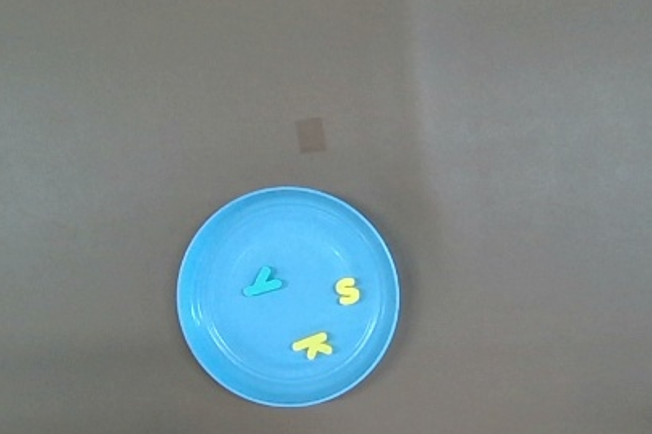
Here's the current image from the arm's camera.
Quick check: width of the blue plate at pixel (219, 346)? 20.0 cm
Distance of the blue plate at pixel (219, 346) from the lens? 57.3 cm
